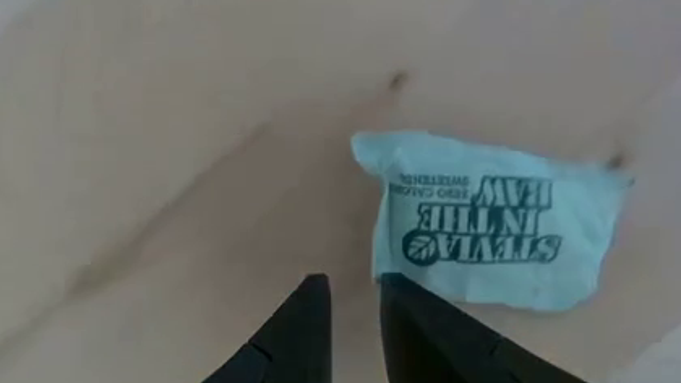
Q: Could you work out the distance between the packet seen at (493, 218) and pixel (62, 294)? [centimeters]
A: 9.5 cm
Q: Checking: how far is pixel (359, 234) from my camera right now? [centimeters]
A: 11.6 cm
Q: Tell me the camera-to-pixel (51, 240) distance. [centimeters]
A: 10.9 cm
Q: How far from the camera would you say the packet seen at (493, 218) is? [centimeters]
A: 11.5 cm
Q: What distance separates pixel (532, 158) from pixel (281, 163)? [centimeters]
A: 5.4 cm
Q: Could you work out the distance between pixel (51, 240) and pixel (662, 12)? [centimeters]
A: 14.1 cm
